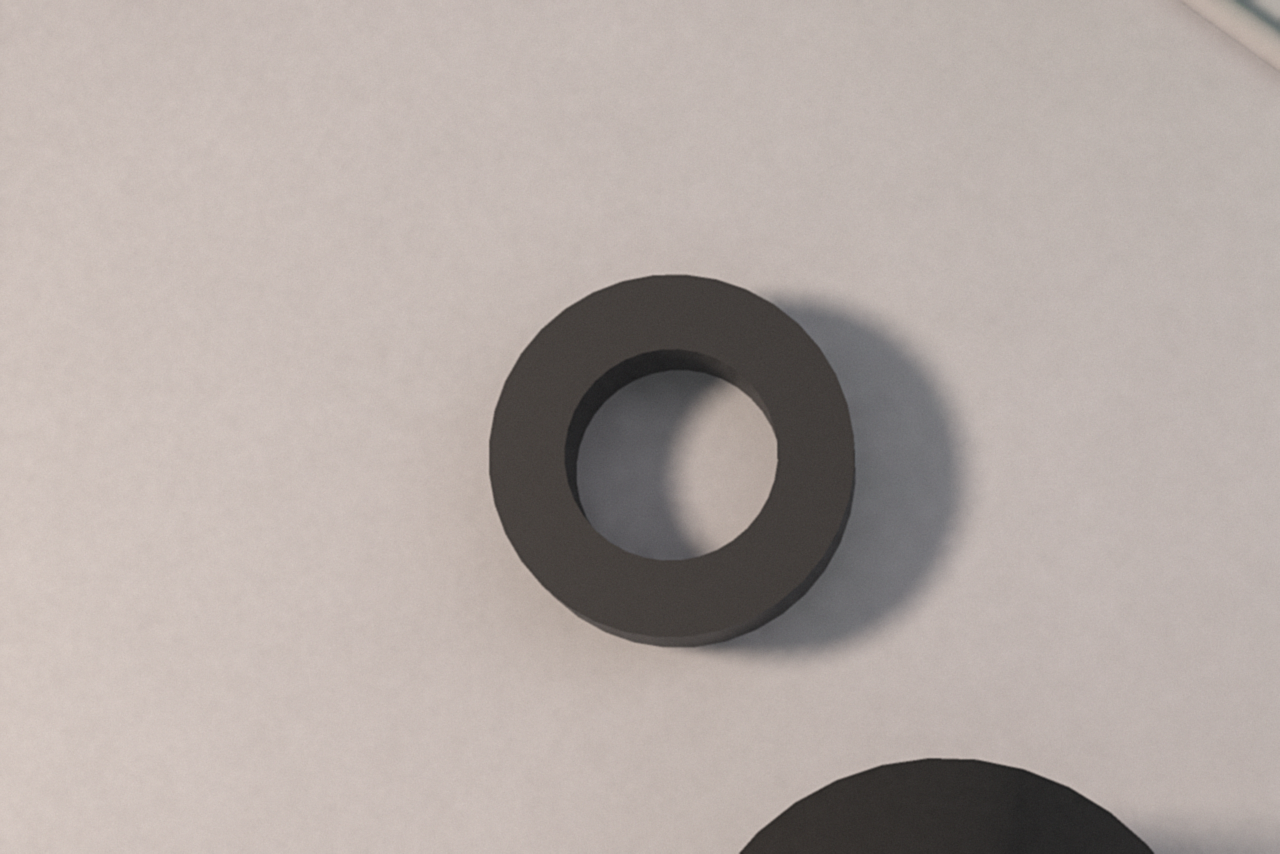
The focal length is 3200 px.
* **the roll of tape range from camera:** 48.1 centimeters
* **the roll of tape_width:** 5.5 centimeters
